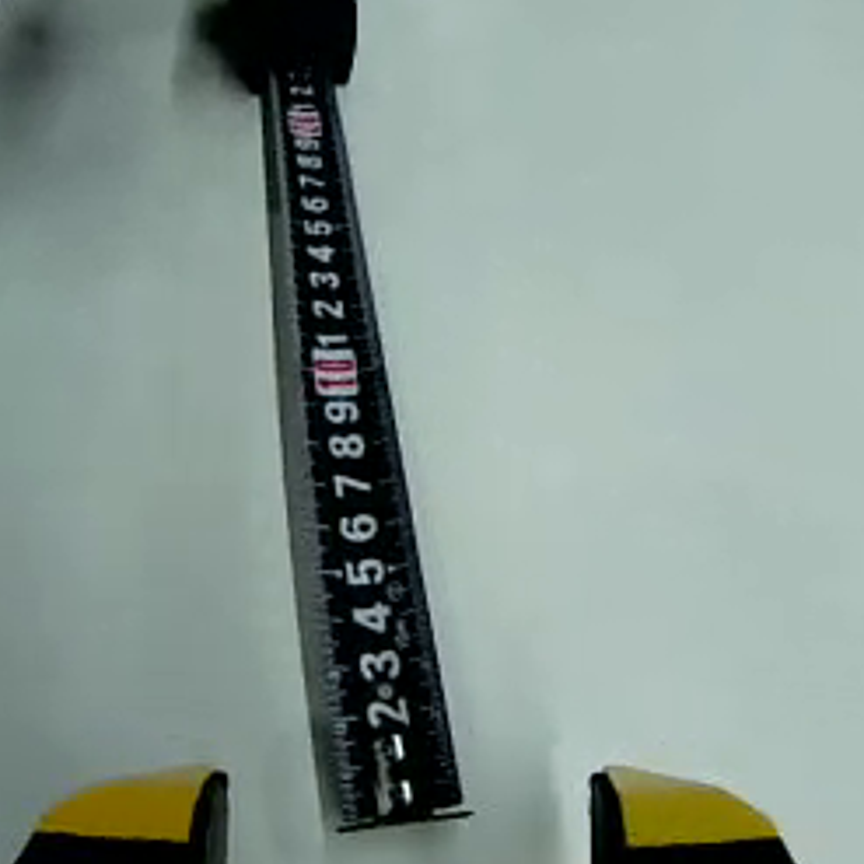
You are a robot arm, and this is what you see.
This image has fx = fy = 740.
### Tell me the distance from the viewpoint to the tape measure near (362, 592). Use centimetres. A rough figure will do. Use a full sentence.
In this image, the depth of the tape measure near (362, 592) is roughly 15 cm.

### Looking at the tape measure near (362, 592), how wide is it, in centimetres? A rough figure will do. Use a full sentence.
The width across the tape measure near (362, 592) works out to 3 cm.

